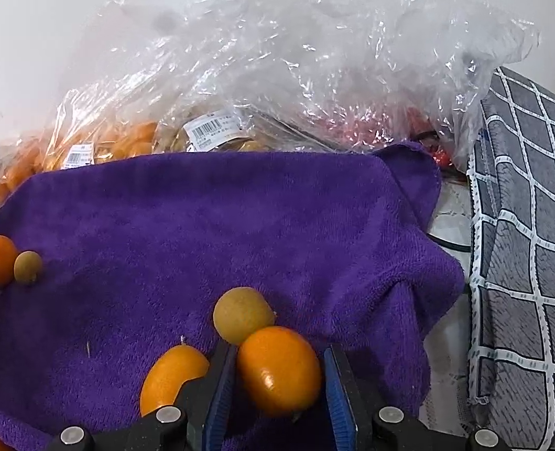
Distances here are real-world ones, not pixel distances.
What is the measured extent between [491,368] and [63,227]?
0.30 m

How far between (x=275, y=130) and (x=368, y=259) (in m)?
0.14

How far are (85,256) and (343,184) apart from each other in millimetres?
182

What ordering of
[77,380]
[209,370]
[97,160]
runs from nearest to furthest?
1. [209,370]
2. [77,380]
3. [97,160]

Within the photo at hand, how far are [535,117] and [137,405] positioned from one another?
33.6cm

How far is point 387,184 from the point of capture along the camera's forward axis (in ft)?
0.59

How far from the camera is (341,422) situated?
73mm

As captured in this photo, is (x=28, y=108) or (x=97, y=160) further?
(x=28, y=108)

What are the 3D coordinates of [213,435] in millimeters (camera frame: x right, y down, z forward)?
(-16, 52, 68)

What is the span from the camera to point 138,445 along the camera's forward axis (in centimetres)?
5.6

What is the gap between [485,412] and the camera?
0.09 metres

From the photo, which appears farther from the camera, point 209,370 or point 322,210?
point 322,210

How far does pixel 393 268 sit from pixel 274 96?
18.8cm

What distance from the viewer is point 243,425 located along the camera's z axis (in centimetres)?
11.0

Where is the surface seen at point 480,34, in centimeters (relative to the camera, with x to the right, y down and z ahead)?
(13.8, -13.9, 16.2)

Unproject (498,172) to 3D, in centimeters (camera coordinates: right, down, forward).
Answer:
(13.2, -3.7, 16.0)

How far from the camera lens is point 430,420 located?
0.350ft

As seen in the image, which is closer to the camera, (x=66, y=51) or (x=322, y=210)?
(x=322, y=210)

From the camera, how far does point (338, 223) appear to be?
188 millimetres

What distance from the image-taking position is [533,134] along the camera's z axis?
18.6 cm

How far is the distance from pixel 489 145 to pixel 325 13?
6.05 inches

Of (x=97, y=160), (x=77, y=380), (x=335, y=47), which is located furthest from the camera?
(x=97, y=160)

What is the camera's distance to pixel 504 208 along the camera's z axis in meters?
0.15
